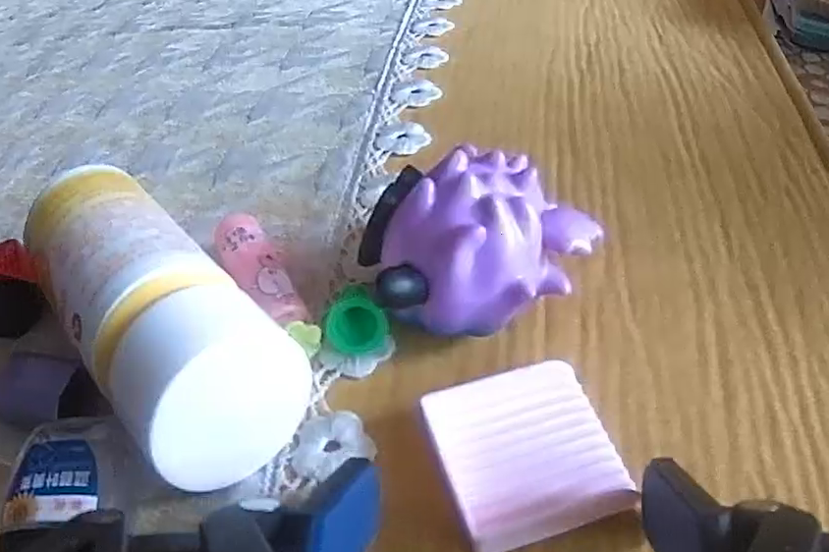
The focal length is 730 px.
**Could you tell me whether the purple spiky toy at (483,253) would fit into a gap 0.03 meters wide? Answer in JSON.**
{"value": false}

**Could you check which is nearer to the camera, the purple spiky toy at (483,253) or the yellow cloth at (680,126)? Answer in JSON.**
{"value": "purple spiky toy"}

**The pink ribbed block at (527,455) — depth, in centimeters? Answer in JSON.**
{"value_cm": 16.9}

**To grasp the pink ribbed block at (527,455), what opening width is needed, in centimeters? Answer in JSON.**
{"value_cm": 4.1}

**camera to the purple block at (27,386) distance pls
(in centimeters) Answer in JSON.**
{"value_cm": 17.0}

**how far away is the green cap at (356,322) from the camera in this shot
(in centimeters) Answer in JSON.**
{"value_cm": 19.7}

